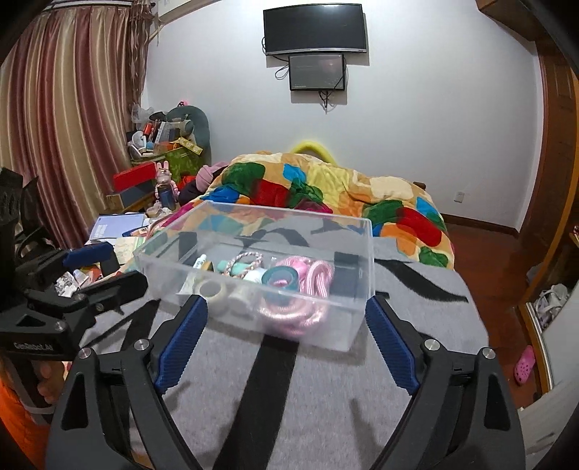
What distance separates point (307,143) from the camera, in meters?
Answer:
About 1.600 m.
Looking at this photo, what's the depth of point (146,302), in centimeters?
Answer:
About 24.7 cm.
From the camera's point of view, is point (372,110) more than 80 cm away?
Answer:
yes
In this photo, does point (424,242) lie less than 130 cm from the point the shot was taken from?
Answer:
yes
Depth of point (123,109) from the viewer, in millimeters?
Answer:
Estimated at 1340 mm.
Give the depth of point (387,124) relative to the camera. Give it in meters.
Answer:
Somewhere near 1.356 m.
